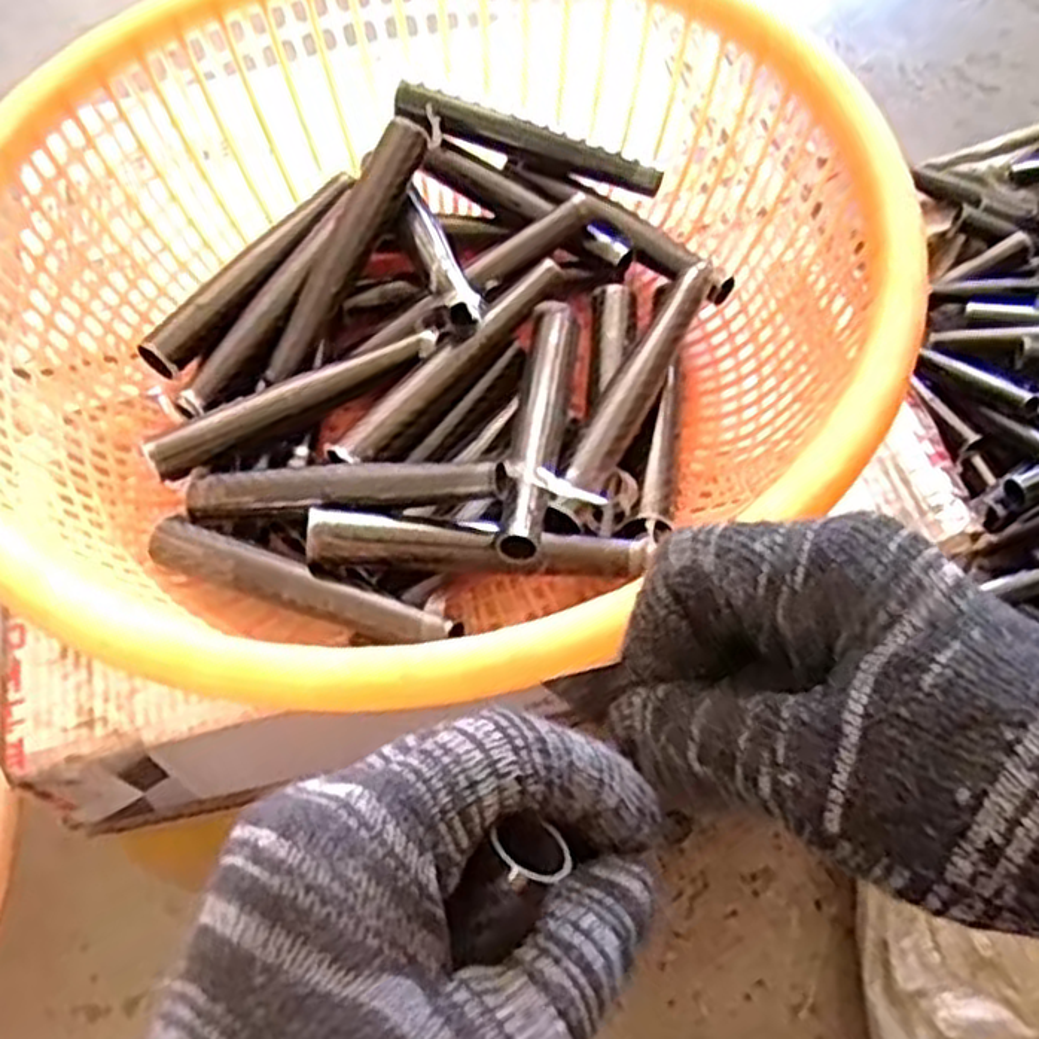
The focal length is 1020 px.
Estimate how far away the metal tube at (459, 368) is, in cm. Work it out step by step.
Endpoints: (342, 460), (563, 269)
Actual size ~ 13.7 cm
Size in pixels = sqrt((563 - 342)**2 + (460 - 269)**2) = 292 px
Distance from the camera = focal length * actual size / size in pixels = 1020 * 13.7 / 292 = 47.9 cm
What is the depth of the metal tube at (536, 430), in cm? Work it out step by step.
Endpoints: (562, 303), (515, 560)
Actual size ~ 11.6 cm
Size in pixels = sqrt((562 - 515)**2 + (560 - 303)**2) = 261 px
Distance from the camera = focal length * actual size / size in pixels = 1020 * 11.6 / 261 = 45.3 cm
